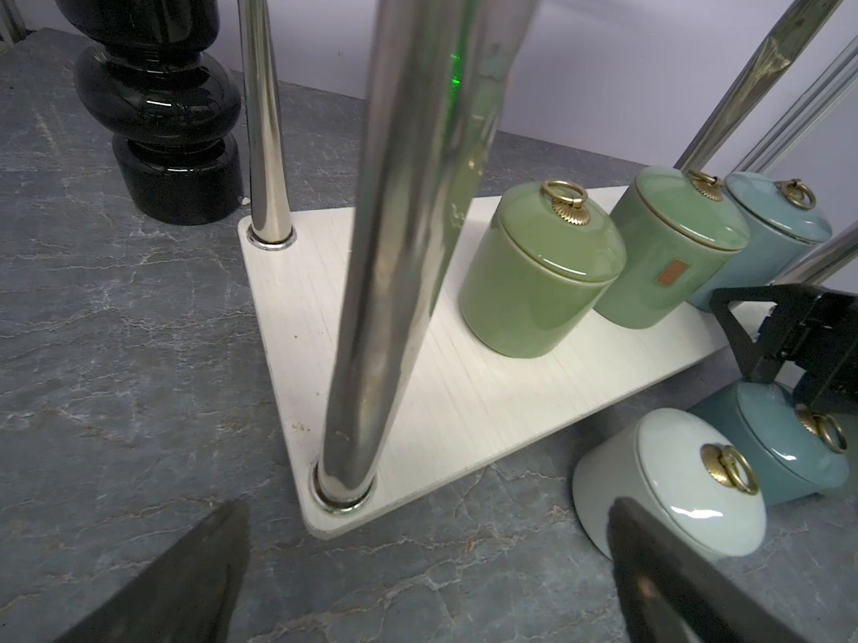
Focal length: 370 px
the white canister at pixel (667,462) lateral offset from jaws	Right by 13.1cm.
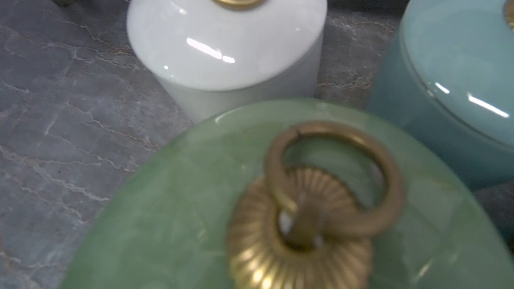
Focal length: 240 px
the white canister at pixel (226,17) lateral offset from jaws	Left by 2.1cm.
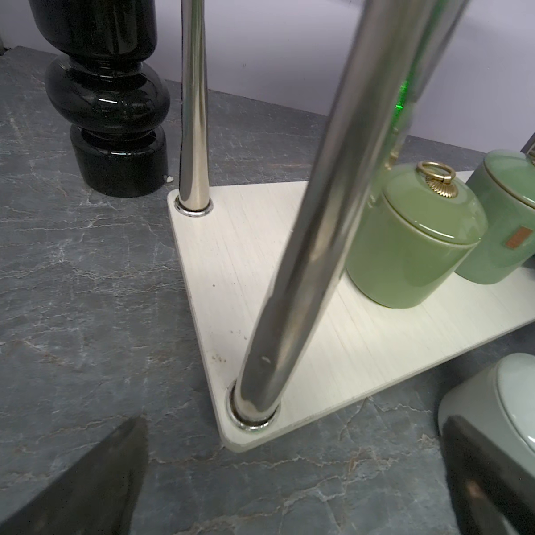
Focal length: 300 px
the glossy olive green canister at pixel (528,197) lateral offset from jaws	Right by 17.7cm.
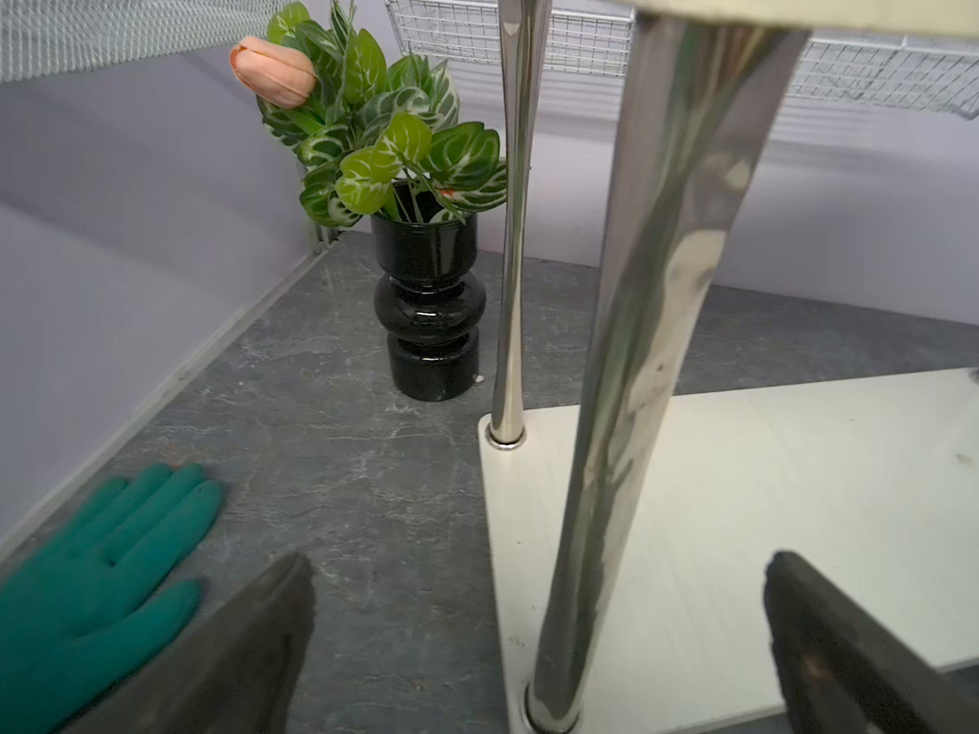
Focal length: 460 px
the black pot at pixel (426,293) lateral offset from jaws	Left by 8.5cm.
